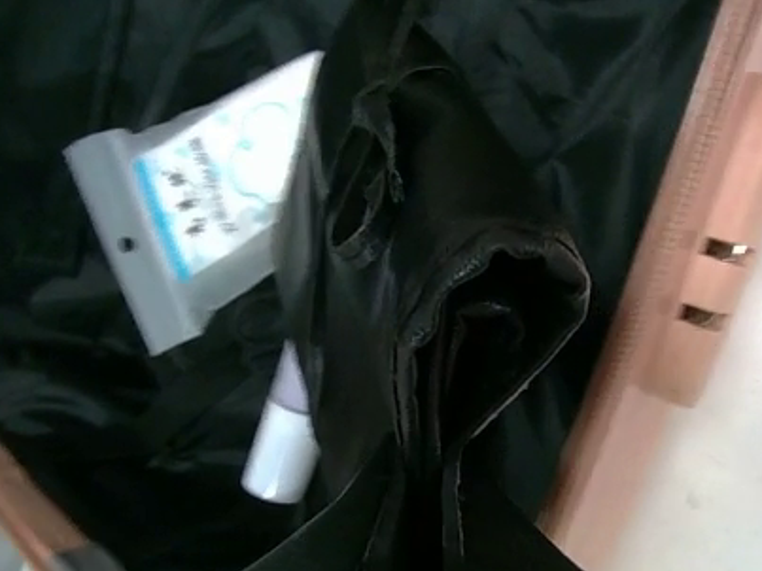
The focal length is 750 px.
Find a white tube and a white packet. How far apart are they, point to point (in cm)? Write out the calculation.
White tube: at (278, 439), depth ≈ 34.7 cm
White packet: at (203, 212), depth ≈ 34.3 cm
Offset across the image ≈ 11.0 cm
Depth offset = 34.7 − 34.3 = 0.4 cm
Straight-line distance = √(offset across the image² + depth offset²) = √(11.0² + 0.4²) = 11.0 cm
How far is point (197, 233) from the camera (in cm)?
34.7
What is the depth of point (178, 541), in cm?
34.1
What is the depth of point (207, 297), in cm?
36.1
